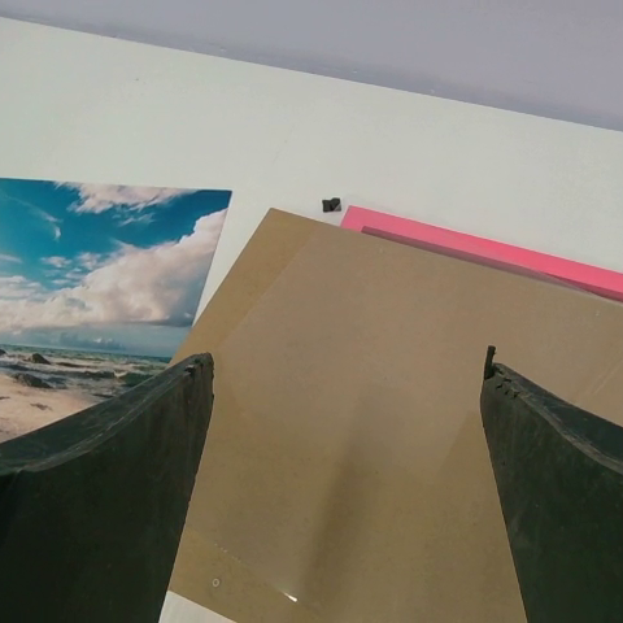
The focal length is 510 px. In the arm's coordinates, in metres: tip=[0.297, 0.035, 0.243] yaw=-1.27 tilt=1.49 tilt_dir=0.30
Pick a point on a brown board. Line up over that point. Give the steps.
Brown board: at (344, 505)
Spot straight below the gripper: (351, 528)
Error right in the picture ~ -0.005 m
Error up in the picture ~ 0.014 m
Picture right, in the arm's axes = (cos(yaw), sin(yaw)) = (cos(-1.27), sin(-1.27)) = (0.296, -0.955)
Picture up, in the arm's axes = (-sin(yaw), cos(yaw)) = (0.955, 0.296)
Move = error right * picture right + error up * picture up = -0.005 * (0.296, -0.955) + 0.014 * (0.955, 0.296) = (0.012, 0.009) m
Goal = tip + move = (0.297, 0.035) + (0.012, 0.009) = (0.309, 0.044) m
Length of the move = sqrt(0.012**2 + 0.009**2) = 0.015 m
Already lined up (within 0.02 m)? 0.015 < 0.02, so yes
